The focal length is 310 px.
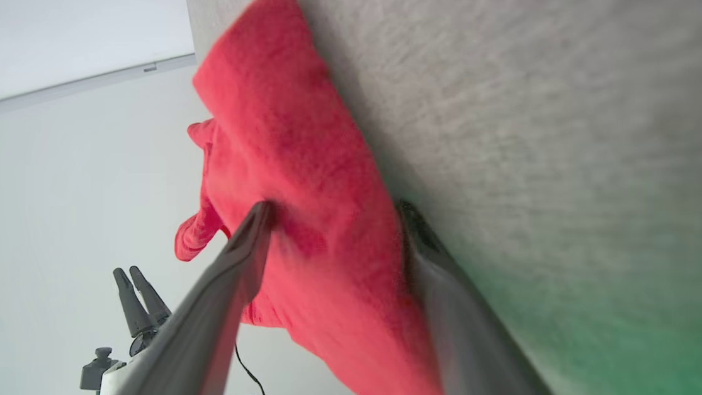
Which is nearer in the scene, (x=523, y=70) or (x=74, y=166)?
(x=523, y=70)

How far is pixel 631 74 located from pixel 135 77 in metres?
1.082

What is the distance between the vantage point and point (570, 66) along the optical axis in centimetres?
4.6

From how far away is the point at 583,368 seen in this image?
0.235ft

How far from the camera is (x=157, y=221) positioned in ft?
2.542

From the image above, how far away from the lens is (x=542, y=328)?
76mm

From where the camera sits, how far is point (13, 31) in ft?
1.672

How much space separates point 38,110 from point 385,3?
1.074 m

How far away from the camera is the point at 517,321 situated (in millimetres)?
83

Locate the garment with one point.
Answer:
[281,114]

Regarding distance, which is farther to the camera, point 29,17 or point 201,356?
point 29,17

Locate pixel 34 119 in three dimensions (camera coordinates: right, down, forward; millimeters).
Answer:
(-832, -206, 719)

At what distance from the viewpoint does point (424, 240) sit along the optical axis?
91 millimetres

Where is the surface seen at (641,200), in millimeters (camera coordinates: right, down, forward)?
(43, 0, 47)

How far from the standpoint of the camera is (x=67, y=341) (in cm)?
68.6

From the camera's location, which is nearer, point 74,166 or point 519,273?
point 519,273

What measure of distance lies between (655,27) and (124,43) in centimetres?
93.7
